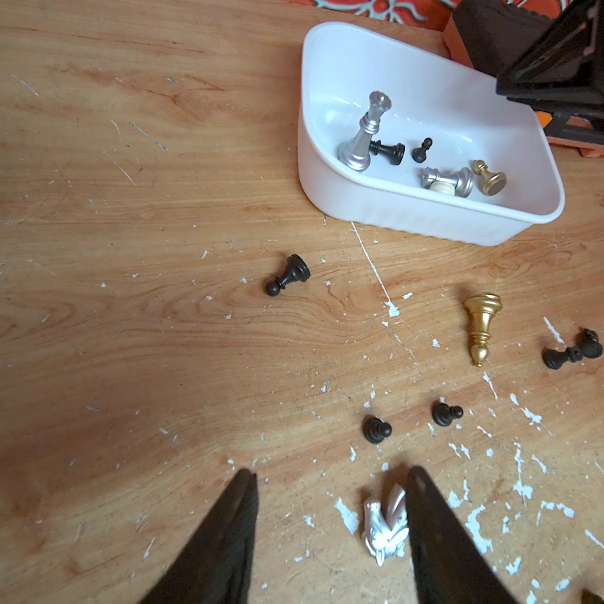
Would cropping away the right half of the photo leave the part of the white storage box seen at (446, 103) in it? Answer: no
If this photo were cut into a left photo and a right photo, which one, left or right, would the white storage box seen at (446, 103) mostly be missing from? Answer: left
